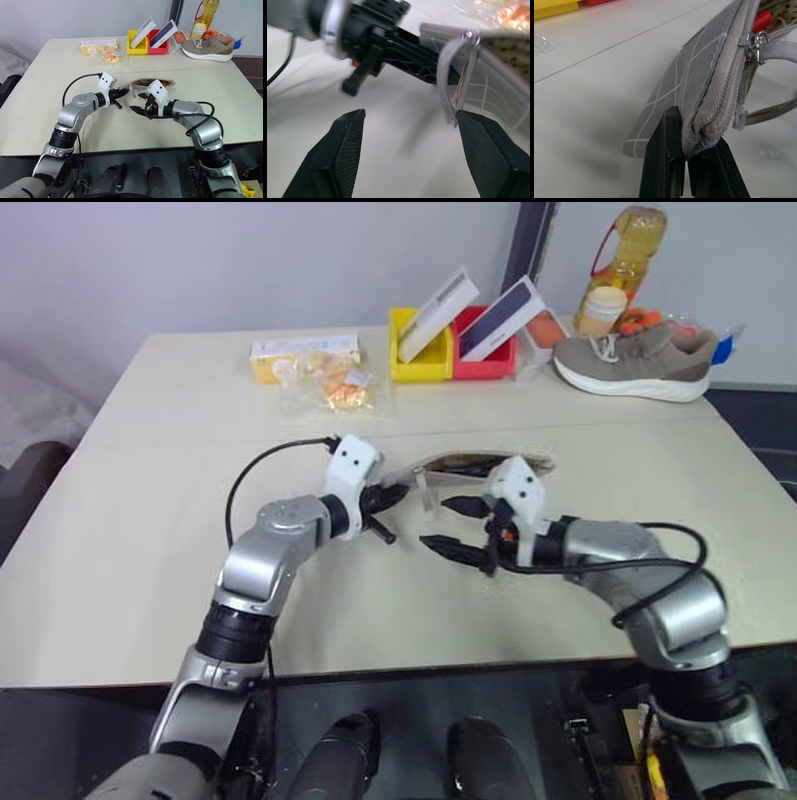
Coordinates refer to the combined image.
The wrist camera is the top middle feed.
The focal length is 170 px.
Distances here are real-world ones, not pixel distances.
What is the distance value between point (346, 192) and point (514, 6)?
454mm

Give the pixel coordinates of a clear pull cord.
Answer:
[455,79]

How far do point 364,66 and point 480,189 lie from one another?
111 millimetres

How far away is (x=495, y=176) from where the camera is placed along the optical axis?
0.208 ft

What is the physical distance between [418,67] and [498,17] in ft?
0.996

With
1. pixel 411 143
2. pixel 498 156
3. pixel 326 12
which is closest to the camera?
pixel 498 156

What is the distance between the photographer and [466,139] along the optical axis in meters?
0.087

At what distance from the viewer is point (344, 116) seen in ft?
0.270

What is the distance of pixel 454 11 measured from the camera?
424 millimetres

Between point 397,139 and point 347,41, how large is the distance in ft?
0.362

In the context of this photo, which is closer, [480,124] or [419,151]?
[480,124]

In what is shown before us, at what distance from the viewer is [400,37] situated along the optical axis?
0.501 feet

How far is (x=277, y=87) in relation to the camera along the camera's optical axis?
23.2 centimetres

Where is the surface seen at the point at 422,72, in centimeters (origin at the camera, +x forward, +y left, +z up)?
(16.4, -2.2, 2.5)

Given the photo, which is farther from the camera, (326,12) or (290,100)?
(290,100)

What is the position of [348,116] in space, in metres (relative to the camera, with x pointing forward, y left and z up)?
(0.083, 0.024, -0.008)

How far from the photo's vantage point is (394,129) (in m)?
0.195

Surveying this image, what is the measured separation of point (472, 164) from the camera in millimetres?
79
